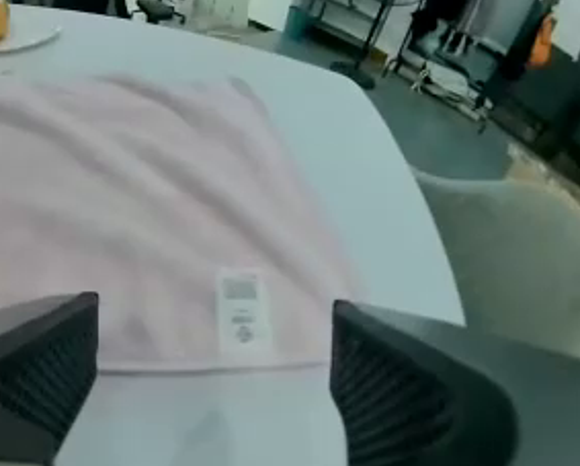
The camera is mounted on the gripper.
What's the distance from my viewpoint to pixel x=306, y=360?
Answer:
190 millimetres
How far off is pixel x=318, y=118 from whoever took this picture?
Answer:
355 millimetres
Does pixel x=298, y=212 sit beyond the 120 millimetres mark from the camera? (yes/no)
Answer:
yes
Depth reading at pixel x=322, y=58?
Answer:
2504 millimetres
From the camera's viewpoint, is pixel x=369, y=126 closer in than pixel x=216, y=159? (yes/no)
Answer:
no
